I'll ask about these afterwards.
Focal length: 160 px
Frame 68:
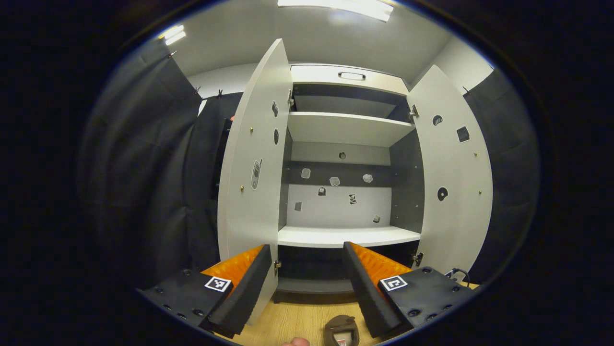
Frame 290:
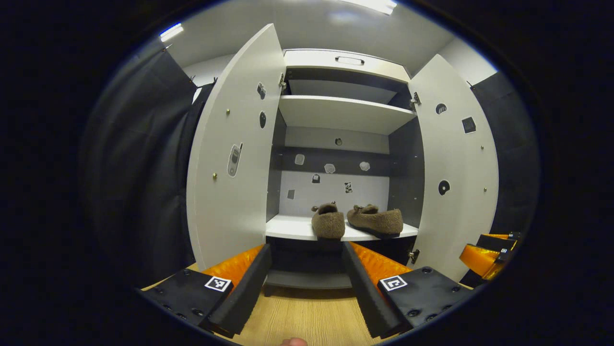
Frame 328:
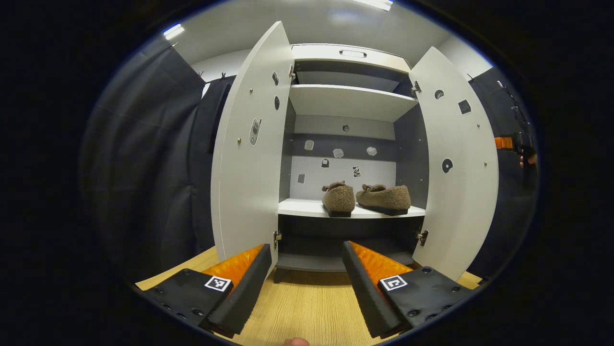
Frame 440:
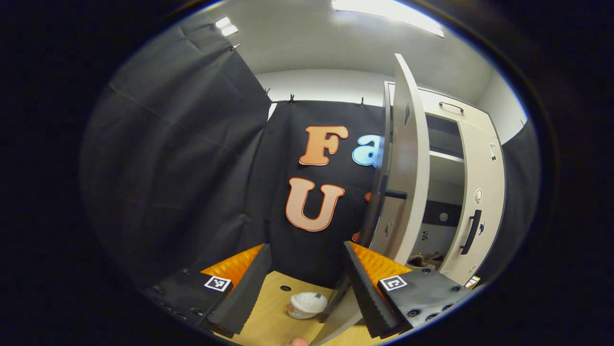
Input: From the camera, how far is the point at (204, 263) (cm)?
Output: The point at (204, 263) has a depth from the camera of 53.3cm.
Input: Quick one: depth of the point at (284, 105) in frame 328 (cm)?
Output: The point at (284, 105) in frame 328 appears at a camera distance of 40.6cm.
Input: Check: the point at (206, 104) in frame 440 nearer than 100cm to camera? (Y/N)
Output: Y.
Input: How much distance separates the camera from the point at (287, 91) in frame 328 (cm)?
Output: From the lens, the point at (287, 91) in frame 328 is about 41.9cm away.
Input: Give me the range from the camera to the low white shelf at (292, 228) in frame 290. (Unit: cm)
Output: The camera depth at the low white shelf at (292, 228) in frame 290 is 45.3cm.
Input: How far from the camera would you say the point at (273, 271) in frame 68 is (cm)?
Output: Along the camera's viewing axis, the point at (273, 271) in frame 68 is 35.0cm out.
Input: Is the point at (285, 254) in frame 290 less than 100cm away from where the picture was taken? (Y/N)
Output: Y.
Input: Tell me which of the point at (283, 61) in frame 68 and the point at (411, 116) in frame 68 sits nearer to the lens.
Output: The point at (283, 61) in frame 68 and the point at (411, 116) in frame 68 differ in depth, and the closer of them is the point at (283, 61) in frame 68.
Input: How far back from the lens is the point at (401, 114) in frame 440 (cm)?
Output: The depth of the point at (401, 114) in frame 440 is 24.4cm.
